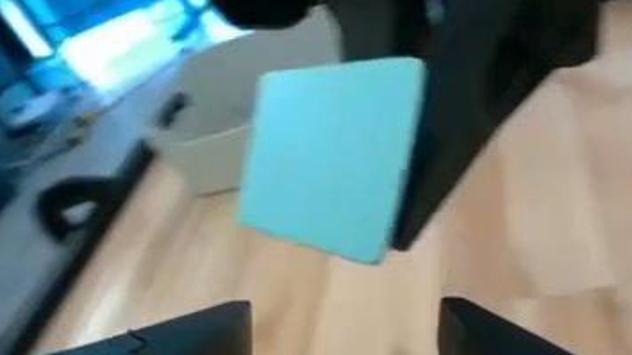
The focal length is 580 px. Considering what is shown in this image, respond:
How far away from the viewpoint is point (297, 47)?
52.8 centimetres

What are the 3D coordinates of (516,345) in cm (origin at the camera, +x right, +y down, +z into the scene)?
(2.9, 2.4, 8.3)

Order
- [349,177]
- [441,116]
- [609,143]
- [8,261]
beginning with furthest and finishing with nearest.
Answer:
[8,261] > [609,143] > [441,116] > [349,177]

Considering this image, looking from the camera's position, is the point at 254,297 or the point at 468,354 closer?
the point at 468,354

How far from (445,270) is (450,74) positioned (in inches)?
8.26

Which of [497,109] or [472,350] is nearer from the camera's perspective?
[472,350]

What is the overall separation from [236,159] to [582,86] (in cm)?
25.7

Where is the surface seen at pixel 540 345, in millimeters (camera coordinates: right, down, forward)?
(32, 24, 83)

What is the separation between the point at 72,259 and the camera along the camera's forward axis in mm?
497

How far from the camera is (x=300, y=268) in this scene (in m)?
0.377

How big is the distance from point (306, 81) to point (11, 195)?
141.01 inches

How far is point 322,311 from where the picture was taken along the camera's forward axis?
0.337 meters

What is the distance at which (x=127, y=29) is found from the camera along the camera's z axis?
4553mm

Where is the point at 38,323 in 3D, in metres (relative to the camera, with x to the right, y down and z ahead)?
(-0.223, 0.117, 0.445)

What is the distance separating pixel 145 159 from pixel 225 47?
0.155m

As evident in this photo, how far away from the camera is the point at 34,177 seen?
3.371 meters

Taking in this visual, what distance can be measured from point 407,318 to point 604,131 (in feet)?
0.561

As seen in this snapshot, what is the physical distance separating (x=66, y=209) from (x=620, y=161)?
0.484 metres

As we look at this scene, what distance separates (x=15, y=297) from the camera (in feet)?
7.559

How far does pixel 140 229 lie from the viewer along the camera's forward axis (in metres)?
0.514

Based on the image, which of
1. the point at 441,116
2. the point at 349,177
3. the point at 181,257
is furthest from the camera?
the point at 181,257

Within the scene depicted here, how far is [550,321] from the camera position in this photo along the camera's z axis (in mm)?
270

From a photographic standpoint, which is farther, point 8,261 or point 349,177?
point 8,261
